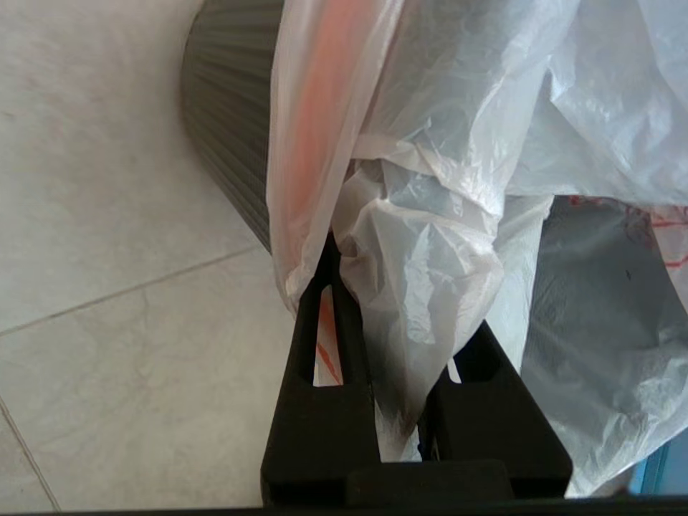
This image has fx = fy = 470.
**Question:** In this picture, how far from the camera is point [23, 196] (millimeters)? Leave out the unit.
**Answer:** 316

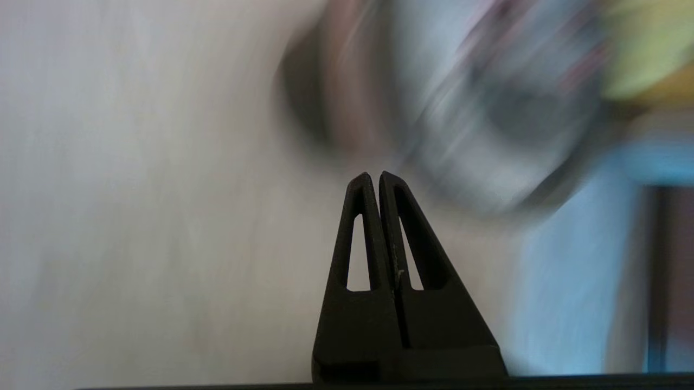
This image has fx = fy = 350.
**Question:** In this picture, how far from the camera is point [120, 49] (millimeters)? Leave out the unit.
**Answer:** 385

